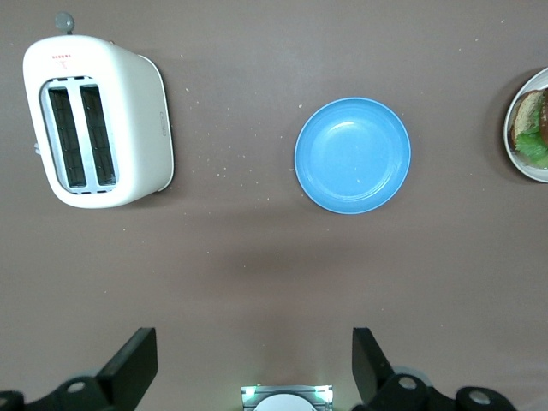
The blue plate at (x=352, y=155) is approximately 0.199 m in width.
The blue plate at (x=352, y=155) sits 0.583 m from the camera.
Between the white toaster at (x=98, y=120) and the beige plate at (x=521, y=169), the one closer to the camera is the white toaster.
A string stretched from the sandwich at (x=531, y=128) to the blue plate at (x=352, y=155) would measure 0.292 m.
